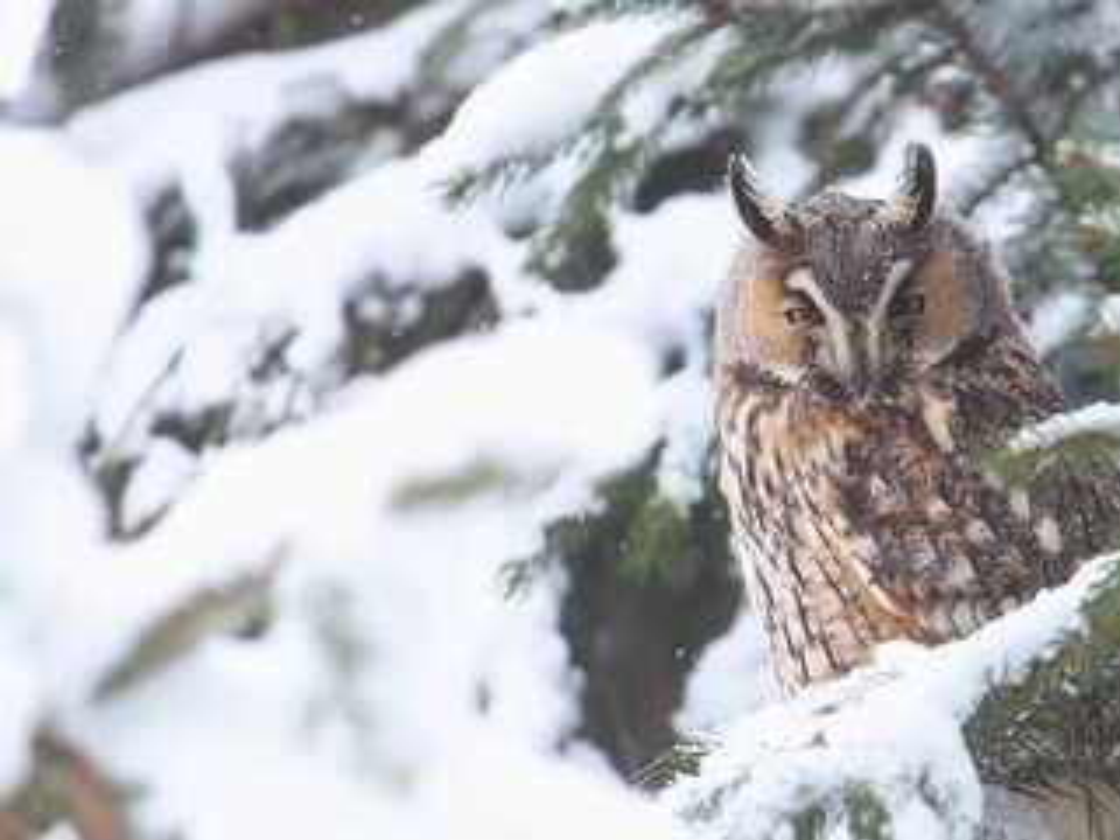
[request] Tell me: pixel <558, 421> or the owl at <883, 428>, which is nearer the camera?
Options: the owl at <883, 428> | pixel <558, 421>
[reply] pixel <558, 421>
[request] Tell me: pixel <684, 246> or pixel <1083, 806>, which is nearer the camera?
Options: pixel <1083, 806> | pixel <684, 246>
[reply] pixel <1083, 806>
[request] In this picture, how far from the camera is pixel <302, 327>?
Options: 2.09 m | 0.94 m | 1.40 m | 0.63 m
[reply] 1.40 m
